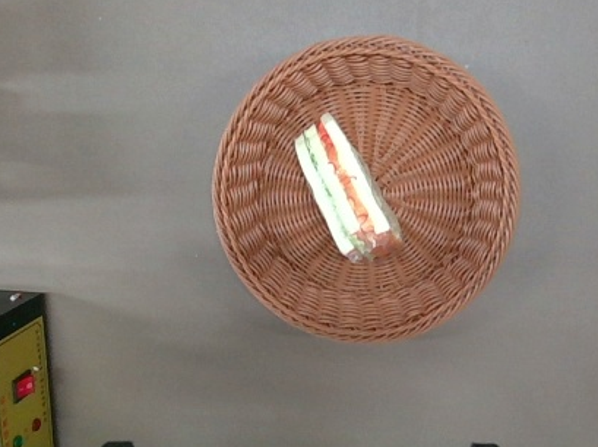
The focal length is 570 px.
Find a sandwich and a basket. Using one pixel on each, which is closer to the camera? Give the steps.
Sandwich: pixel (345, 186), depth ~ 49.8 cm
Basket: pixel (448, 177), depth ~ 57.5 cm
Depths: 49.8 < 57.5
Closer to the camera: sandwich
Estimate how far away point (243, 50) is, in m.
0.564
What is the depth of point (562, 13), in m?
0.551
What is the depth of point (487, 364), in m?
0.641
